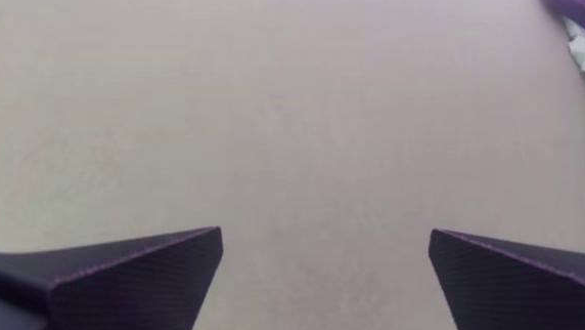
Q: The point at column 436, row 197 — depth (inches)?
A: The point at column 436, row 197 lies at roughly 11.8 in from the camera.
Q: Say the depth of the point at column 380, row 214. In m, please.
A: The range from the camera to the point at column 380, row 214 is 0.278 m.
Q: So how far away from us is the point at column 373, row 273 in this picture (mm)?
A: The depth of the point at column 373, row 273 is 264 mm.
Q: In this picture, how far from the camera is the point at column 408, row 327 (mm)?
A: From where the picture was taken, the point at column 408, row 327 is about 262 mm away.
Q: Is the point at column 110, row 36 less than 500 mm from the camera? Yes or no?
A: yes
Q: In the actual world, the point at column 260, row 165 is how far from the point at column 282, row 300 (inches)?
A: Going straight from the point at column 260, row 165 to the point at column 282, row 300 covers 3.9 in.
